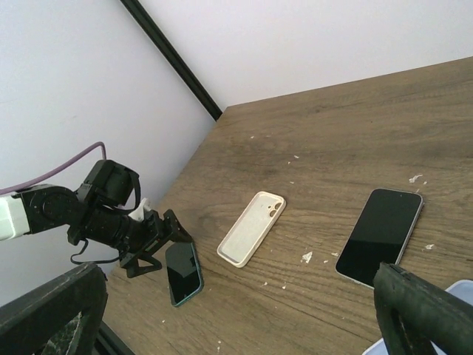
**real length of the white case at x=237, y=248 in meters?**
0.155 m

